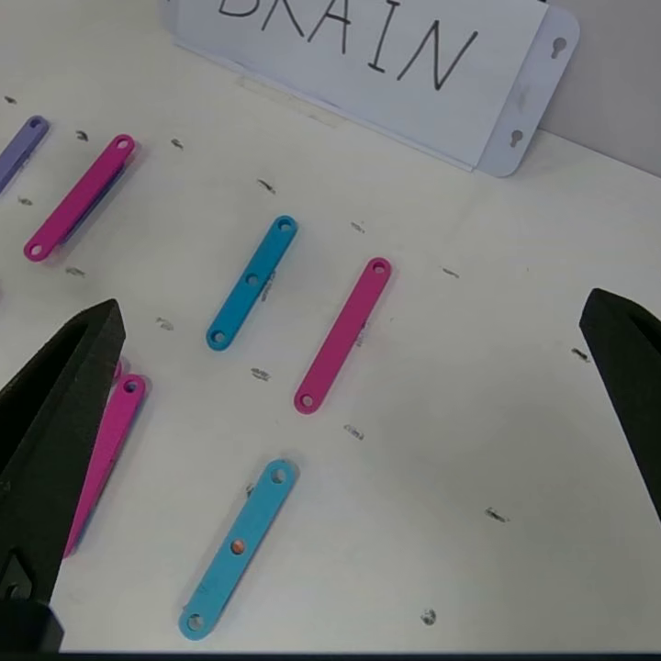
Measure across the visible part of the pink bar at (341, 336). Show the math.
True size ≈ 13.1 cm
Opposite edges: (300, 412), (385, 259)
Size in pixels = √((385 − 300)² + (412 − 259)²) = 175 px
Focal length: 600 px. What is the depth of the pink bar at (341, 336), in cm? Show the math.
Distance = focal length × true size / size in pixels = 600 × 13.1 / 175 = 44.9 cm
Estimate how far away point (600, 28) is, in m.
0.386
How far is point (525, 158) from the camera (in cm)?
47.1
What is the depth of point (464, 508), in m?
0.382
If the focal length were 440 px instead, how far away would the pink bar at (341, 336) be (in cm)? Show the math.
Distance = focal length × true size / size in pixels = 440 × 13.1 / 175 = 32.9 cm
